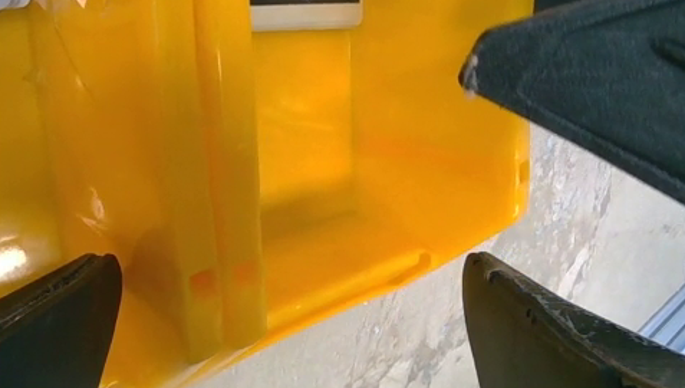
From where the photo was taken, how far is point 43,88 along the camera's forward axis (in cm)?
16.1

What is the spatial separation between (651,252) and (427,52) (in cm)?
39.0

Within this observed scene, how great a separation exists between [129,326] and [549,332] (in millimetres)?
98

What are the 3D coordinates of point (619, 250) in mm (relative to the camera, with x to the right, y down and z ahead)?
(207, 42, 471)

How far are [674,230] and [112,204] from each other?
527 millimetres

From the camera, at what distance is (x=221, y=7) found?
117 mm

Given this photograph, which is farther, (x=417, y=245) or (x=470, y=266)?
(x=417, y=245)

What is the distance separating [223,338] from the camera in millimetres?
137

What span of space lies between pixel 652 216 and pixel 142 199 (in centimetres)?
47.4

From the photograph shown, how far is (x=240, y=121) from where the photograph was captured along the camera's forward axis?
12.6 cm

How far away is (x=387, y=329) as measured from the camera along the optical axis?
0.993 feet

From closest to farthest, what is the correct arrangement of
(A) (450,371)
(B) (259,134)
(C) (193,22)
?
1. (C) (193,22)
2. (B) (259,134)
3. (A) (450,371)

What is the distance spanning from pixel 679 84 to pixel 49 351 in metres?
0.12

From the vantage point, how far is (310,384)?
275 millimetres

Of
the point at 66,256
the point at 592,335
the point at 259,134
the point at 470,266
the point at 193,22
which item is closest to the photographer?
the point at 592,335

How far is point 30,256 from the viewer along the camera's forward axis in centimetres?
17.6

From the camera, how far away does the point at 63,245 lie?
0.17 metres

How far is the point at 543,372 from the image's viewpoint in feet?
0.32

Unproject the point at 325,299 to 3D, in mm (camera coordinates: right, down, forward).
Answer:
(-6, 34, 202)

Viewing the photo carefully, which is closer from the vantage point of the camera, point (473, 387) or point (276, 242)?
point (276, 242)

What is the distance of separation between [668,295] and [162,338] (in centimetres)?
54.9

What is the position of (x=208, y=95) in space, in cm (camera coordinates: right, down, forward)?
(-2.6, -1.9, 12.0)
